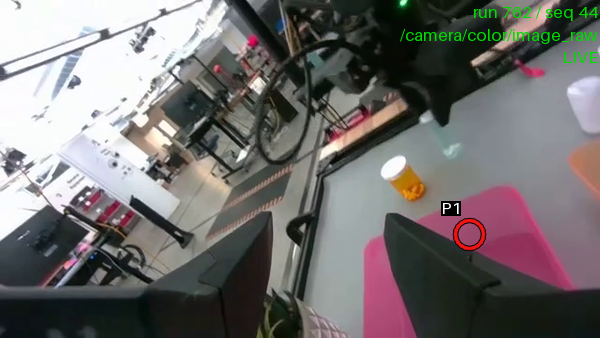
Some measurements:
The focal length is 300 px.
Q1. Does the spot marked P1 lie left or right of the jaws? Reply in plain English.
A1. Measured against the claw, the spot marked P1 lies right.

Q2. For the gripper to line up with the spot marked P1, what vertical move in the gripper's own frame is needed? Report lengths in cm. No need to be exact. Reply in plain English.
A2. In tool coordinates, the vertical delta from the gripper's pointing axis to the spot marked P1 is 14cm down.

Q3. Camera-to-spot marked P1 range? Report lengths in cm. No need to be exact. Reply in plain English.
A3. From where the picture was taken, the spot marked P1 is about 36cm away.

